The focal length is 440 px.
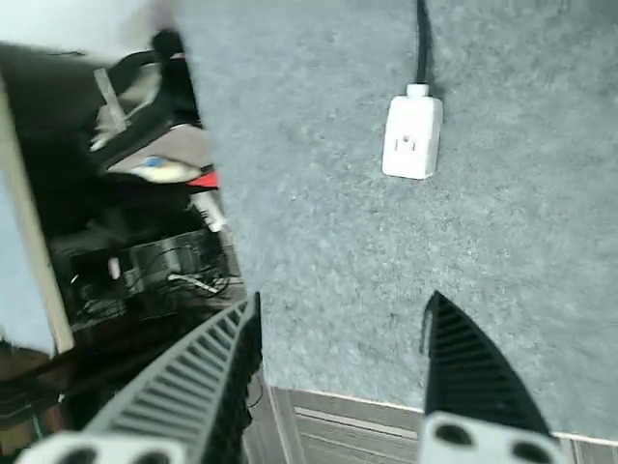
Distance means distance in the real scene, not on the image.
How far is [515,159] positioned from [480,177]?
0.023 meters

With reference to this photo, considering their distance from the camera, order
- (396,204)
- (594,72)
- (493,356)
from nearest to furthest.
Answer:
(493,356) → (594,72) → (396,204)

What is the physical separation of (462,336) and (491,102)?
0.680 feet

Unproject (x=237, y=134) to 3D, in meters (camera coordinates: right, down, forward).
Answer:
(-0.056, -0.084, 0.394)

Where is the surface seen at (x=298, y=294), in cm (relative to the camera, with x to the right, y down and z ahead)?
(-0.1, 6.0, 40.3)

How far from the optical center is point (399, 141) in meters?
0.285

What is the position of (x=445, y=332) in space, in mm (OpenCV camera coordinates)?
(35, 25, 105)

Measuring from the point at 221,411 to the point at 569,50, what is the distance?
258 millimetres

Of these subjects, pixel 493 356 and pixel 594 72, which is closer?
pixel 493 356

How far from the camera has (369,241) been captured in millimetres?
346

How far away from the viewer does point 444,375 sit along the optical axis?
9.0 centimetres

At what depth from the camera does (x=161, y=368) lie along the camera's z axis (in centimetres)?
9.4

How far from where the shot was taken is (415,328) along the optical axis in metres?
0.337

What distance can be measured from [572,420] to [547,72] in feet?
0.696

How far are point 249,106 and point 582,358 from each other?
303mm

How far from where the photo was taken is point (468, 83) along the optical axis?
0.271m

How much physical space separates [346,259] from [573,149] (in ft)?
0.586

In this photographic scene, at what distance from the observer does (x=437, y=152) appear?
290 millimetres

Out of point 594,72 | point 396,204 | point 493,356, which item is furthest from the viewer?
point 396,204

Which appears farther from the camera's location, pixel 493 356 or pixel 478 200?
pixel 478 200

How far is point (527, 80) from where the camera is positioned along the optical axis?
252mm

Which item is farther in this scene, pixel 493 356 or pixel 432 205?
pixel 432 205

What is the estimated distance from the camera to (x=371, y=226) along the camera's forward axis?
34.3 cm
